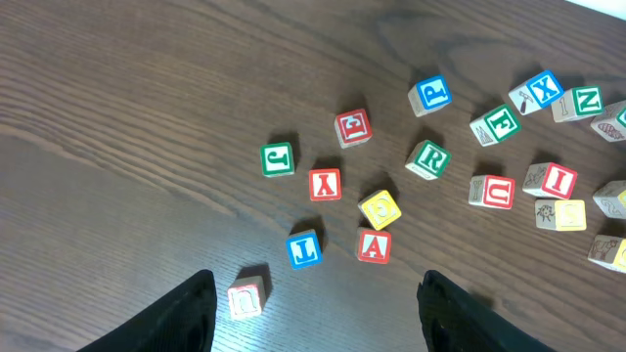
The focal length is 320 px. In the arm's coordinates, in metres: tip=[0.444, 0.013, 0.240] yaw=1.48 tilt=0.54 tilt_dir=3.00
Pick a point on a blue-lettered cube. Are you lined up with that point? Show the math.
Blue-lettered cube: at (303, 243)
Spot straight below the gripper: (307, 225)
Offset right in the picture ≈ -0.004 m
Offset up in the picture ≈ -0.015 m
Picture right, in the arm's axes = (cos(yaw), sin(yaw)) = (cos(1.48), sin(1.48)) = (0.091, 0.996)
Picture up, in the arm's axes = (-sin(yaw), cos(yaw)) = (-0.996, 0.091)
Move = offset right × picture right + offset up × picture up = -0.004 × (0.091, 0.996) + (-0.015) × (-0.996, 0.091) = (0.015, -0.005) m
Goal = tip + move = (0.444, 0.013) + (0.015, -0.005) = (0.459, 0.008) m
Distance to move = √(0.015² + (-0.005)²) = 0.016 m
Lined up (within 0.02 m)? 0.016 < 0.02, so yes
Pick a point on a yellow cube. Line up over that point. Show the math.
Yellow cube: at (379, 208)
Spot straight below the gripper: (307, 225)
Offset right in the picture ≈ 0.070 m
Offset up in the picture ≈ 0.019 m
Picture right, in the arm's axes = (cos(yaw), sin(yaw)) = (cos(1.48), sin(1.48)) = (0.091, 0.996)
Picture up, in the arm's axes = (-sin(yaw), cos(yaw)) = (-0.996, 0.091)
Move = offset right × picture right + offset up × picture up = 0.070 × (0.091, 0.996) + 0.019 × (-0.996, 0.091) = (-0.013, 0.071) m
Goal = tip + move = (0.444, 0.013) + (-0.013, 0.071) = (0.431, 0.084) m
Distance to move = √((-0.013)² + 0.071²) = 0.072 m
Lined up already (within 0.02 m)? 0.072 ≥ 0.02, so no
